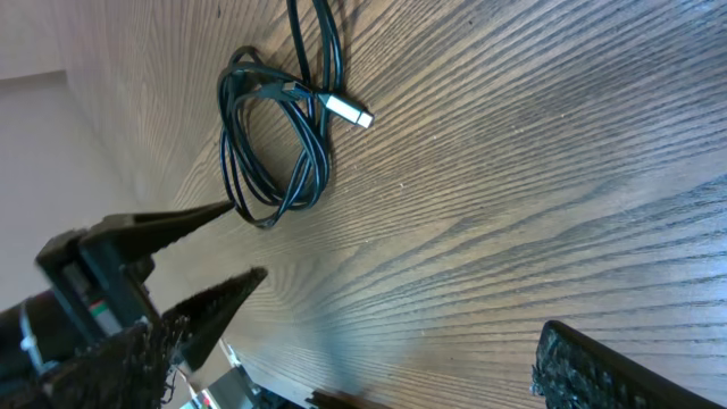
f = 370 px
Quick one: depth of point [640, 328]? Answer in centimetres.
Answer: 16.2 centimeters
what is distance between point [158, 18] and point [459, 178]
Answer in centimetres.
Answer: 33.8 centimeters
How far from the camera would you say point [474, 375] is? Answer in centimetres.
Answer: 26.2 centimeters
Give the depth of point [157, 247] relative to the camera. Answer in centimetres.
Answer: 20.4 centimeters
Distance of point [157, 247] relative to point [640, 328]? Answer in centimetres.
Answer: 24.3 centimeters
What's the distance from my viewpoint to point [144, 382]? Answer in centimetres.
Answer: 8.0 centimeters
How far away from the viewer does point [459, 178] sit? Answer in centimetres.
Answer: 19.4 centimeters
